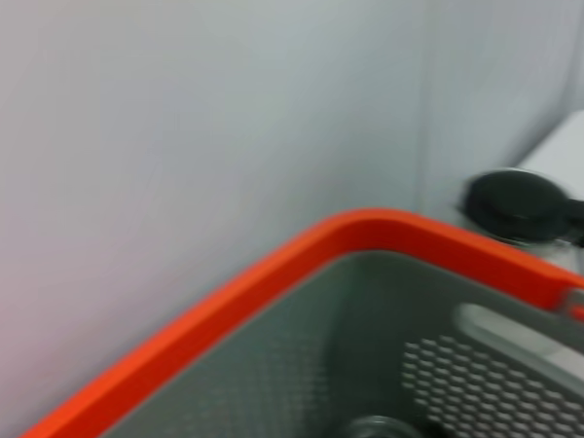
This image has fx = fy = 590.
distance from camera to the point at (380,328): 36.5 centimetres
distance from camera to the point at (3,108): 21.9 centimetres
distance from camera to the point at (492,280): 30.3 centimetres
